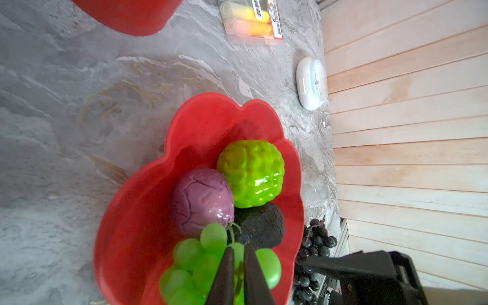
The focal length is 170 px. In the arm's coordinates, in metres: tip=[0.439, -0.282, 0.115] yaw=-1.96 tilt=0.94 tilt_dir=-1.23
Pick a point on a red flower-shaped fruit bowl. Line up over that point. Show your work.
Red flower-shaped fruit bowl: at (138, 237)
Spot straight below the gripper: (209, 243)
Offset right in the picture ≈ -0.031 m
Offset up in the picture ≈ 0.002 m
Picture right, in the arm's axes = (cos(yaw), sin(yaw)) = (cos(-1.96), sin(-1.96)) = (-0.379, -0.925)
Picture up, in the arm's axes = (-sin(yaw), cos(yaw)) = (0.925, -0.379)
Move = offset right · picture right + offset up · picture up = -0.031 · (-0.379, -0.925) + 0.002 · (0.925, -0.379) = (0.014, 0.028) m
Goal = tip + move = (0.439, -0.282) + (0.014, 0.028) = (0.453, -0.254) m
Distance to move = √(0.014² + 0.028²) = 0.031 m
Lined up before the move (within 0.02 m)? 0.031 ≥ 0.02, so no
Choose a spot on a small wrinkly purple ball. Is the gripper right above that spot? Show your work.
Small wrinkly purple ball: at (202, 199)
Spot straight below the gripper: (209, 243)
Offset right in the picture ≈ 0.006 m (as if seen from straight overhead; perspective puts the point's pixel left of the landing spot)
Offset up in the picture ≈ 0.024 m
Picture right, in the arm's axes = (cos(yaw), sin(yaw)) = (cos(-1.96), sin(-1.96)) = (-0.379, -0.925)
Picture up, in the arm's axes = (-sin(yaw), cos(yaw)) = (0.925, -0.379)
Move = offset right · picture right + offset up · picture up = 0.006 · (-0.379, -0.925) + 0.024 · (0.925, -0.379) = (0.020, -0.015) m
Goal = tip + move = (0.439, -0.282) + (0.020, -0.015) = (0.459, -0.297) m
Distance to move = √(0.020² + (-0.015)²) = 0.025 m
Lined up (within 0.02 m)? 0.025 ≥ 0.02, so no
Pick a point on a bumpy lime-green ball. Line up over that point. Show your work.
Bumpy lime-green ball: at (249, 163)
Spot straight below the gripper: (209, 243)
Offset right in the picture ≈ 0.052 m
Offset up in the picture ≈ 0.052 m
Picture right, in the arm's axes = (cos(yaw), sin(yaw)) = (cos(-1.96), sin(-1.96)) = (-0.379, -0.925)
Picture up, in the arm's axes = (-sin(yaw), cos(yaw)) = (0.925, -0.379)
Move = offset right · picture right + offset up · picture up = 0.052 · (-0.379, -0.925) + 0.052 · (0.925, -0.379) = (0.028, -0.068) m
Goal = tip + move = (0.439, -0.282) + (0.028, -0.068) = (0.467, -0.350) m
Distance to move = √(0.028² + (-0.068)²) = 0.074 m
Lined up before the move (within 0.02 m)? 0.074 ≥ 0.02, so no
